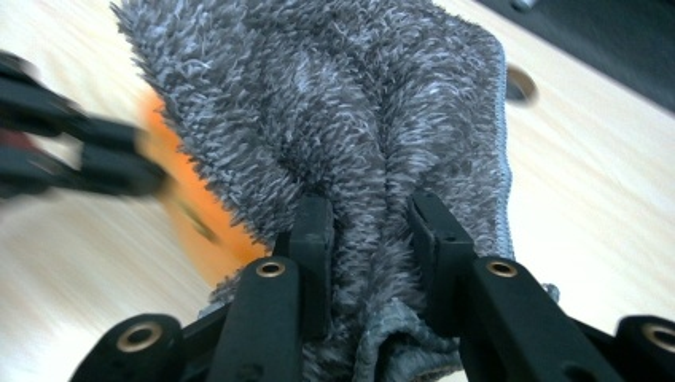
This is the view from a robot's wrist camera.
Q1. Judging from the image, how far is the point at <554, 222> from the point at <354, 366> in centimetres? No need to be exact. Answer in a sentence.
A1. The direct distance between the point at <554, 222> and the point at <354, 366> works out to 26 cm.

Q2. Measured from the camera, is the point at <427, 27> farther than the point at <354, 366>? (Y/N)
A2. Y

Q3. For the point at <577, 62> and the point at <61, 274>, which is farther from the camera? Answer in a sentence.
A3. Of the point at <577, 62> and the point at <61, 274>, the one farther from the camera is the point at <577, 62>.

Q4. Tell me the distance from the viewpoint to the point at <266, 99>. (Unit: centimetres) No need to be exact. Answer in a sentence.
A4. From where the picture was taken, the point at <266, 99> is about 10 cm away.

Q5. How far back from the lens is the point at <550, 226> in centimetres? No need to be exact. Answer in a sentence.
A5. The point at <550, 226> has a depth from the camera of 27 cm.

Q6. Distance between the point at <427, 27> and the point at <266, 99> please
(Unit: centimetres) No need to be exact. Answer in a sentence.
A6. distance from the point at <427, 27> to the point at <266, 99> is roughly 6 cm

Q7. From where this photo was taken, how far away is the point at <554, 222> in centimetres? No need to be exact. Answer in a sentence.
A7. The image puts the point at <554, 222> at a depth of 28 cm.

